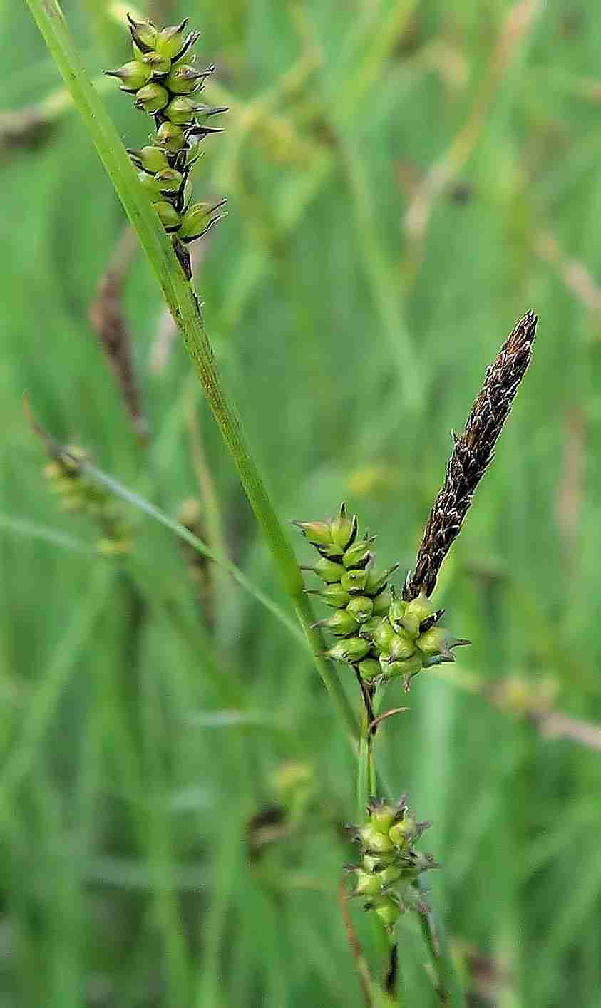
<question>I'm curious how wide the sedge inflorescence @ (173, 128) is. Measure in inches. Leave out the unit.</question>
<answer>0.3</answer>
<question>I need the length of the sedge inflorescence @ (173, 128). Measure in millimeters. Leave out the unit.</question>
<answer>18</answer>
